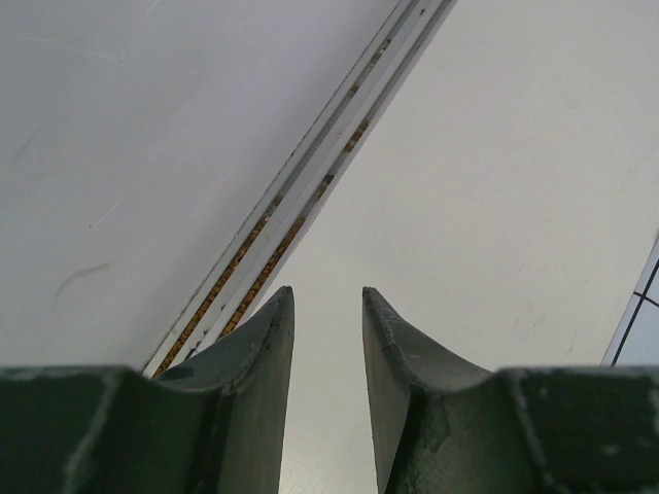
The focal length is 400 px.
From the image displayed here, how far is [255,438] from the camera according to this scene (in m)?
0.07

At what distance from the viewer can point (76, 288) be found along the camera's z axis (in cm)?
24.1

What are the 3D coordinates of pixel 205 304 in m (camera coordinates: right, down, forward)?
(-0.127, 0.056, 0.401)

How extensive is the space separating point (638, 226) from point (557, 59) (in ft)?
0.61

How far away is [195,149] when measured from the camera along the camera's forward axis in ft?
0.90

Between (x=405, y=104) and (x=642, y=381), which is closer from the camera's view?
(x=642, y=381)

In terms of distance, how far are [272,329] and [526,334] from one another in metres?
0.30

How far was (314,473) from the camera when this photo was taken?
1.040 feet

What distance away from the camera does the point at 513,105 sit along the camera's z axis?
0.39 meters

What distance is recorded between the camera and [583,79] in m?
0.40

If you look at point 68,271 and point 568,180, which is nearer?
point 68,271

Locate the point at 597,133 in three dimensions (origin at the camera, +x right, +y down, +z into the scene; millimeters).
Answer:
(256, -111, 382)

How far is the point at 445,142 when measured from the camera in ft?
1.26

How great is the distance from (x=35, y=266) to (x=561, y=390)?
0.792ft

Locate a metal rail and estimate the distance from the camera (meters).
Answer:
(309,196), 0.390 meters

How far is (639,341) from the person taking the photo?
33.6cm

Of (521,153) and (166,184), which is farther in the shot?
(521,153)

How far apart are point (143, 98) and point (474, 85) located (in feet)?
1.04
